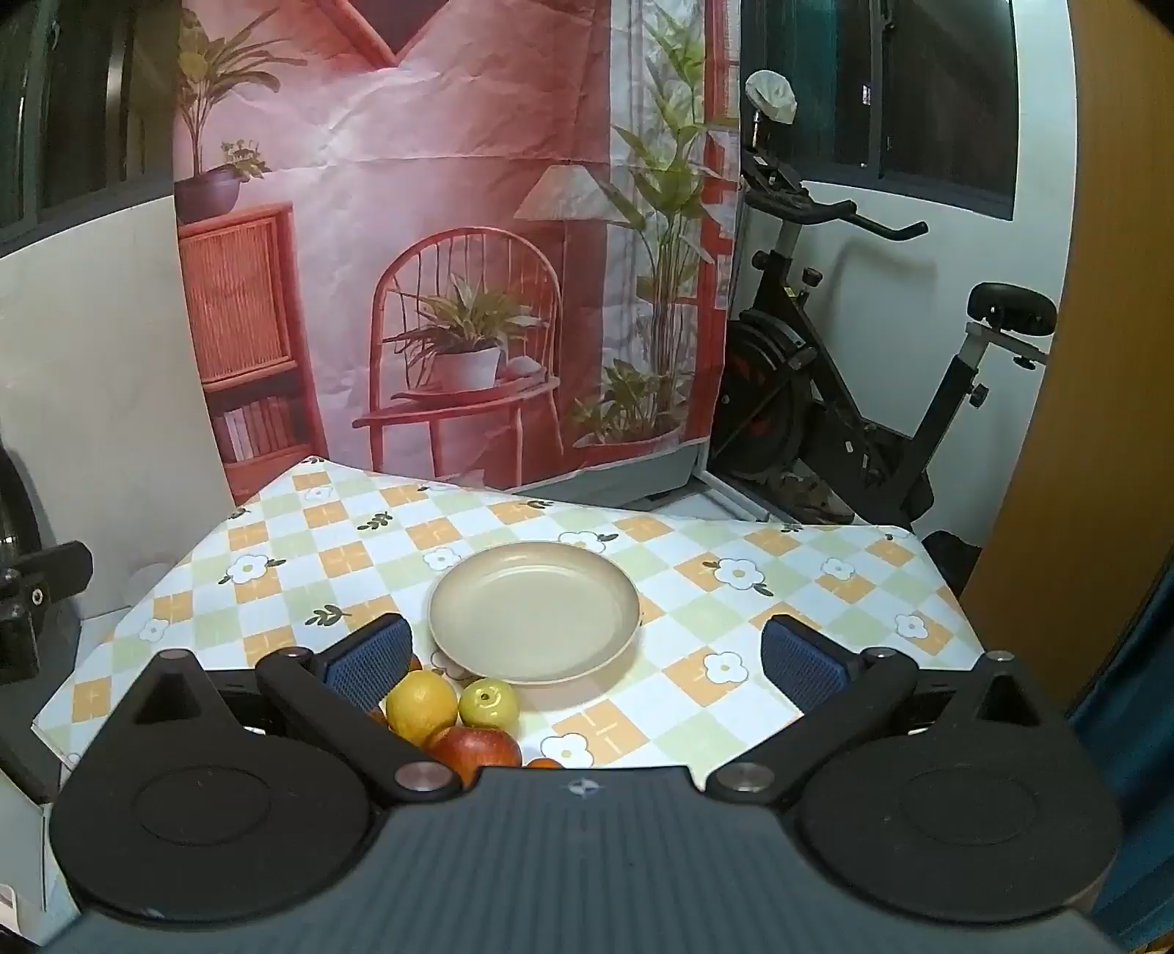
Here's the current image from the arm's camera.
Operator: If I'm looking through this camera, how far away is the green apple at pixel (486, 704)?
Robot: approximately 37.9 centimetres
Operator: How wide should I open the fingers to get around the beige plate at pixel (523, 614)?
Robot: approximately 19.6 centimetres
